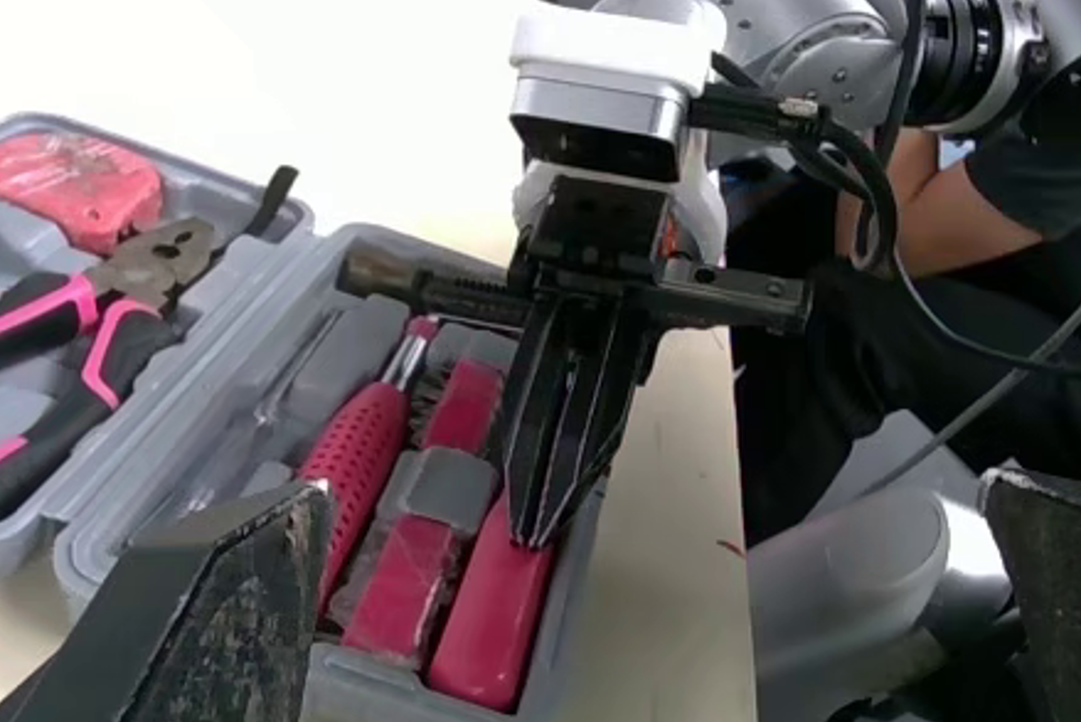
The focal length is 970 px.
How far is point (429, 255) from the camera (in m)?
0.35
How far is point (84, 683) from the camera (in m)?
0.06
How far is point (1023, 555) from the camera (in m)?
0.10
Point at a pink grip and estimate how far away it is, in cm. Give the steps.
Position in the image: (488, 632)
Opposite edges: (458, 589), (540, 617)
Size in pixels = sqrt((540 - 458)^2 + (617 - 589)^2) = 87 px
Real size: about 2.1 cm
Depth = focal length * real size / size in pixels = 970 * 2.1 / 87 = 23.4 cm
